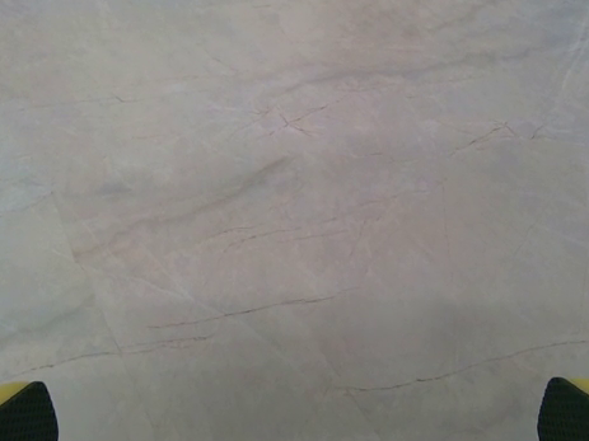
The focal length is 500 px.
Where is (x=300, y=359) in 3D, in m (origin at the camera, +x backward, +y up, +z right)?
(-0.164, -0.045, 0.002)

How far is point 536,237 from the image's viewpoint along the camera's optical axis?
190mm

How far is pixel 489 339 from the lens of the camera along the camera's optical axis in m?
0.17

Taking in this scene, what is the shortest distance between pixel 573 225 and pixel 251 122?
0.467 ft

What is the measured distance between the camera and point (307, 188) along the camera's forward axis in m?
0.21

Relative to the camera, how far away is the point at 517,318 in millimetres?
170

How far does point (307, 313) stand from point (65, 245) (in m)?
0.10

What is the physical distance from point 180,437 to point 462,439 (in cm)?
8.4

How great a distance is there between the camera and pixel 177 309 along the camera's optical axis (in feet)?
0.58

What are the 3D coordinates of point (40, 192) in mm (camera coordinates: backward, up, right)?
(-213, 12, -109)

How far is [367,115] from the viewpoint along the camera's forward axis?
23.4 centimetres

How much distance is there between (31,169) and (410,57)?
0.19 meters

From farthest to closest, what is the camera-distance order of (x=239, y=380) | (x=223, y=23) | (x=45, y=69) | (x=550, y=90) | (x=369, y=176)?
1. (x=223, y=23)
2. (x=45, y=69)
3. (x=550, y=90)
4. (x=369, y=176)
5. (x=239, y=380)

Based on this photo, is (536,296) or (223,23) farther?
(223,23)

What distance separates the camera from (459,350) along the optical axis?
0.537ft

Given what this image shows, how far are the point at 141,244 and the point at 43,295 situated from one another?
39mm

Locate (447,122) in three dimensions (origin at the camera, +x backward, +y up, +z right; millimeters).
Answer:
(-230, 45, 70)

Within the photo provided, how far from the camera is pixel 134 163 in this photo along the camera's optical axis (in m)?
0.22

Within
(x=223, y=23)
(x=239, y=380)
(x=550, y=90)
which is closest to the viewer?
(x=239, y=380)

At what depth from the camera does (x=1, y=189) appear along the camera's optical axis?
0.701ft

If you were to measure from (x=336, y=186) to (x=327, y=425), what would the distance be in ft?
0.31

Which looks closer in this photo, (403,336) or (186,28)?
(403,336)

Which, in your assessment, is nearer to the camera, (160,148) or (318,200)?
(318,200)
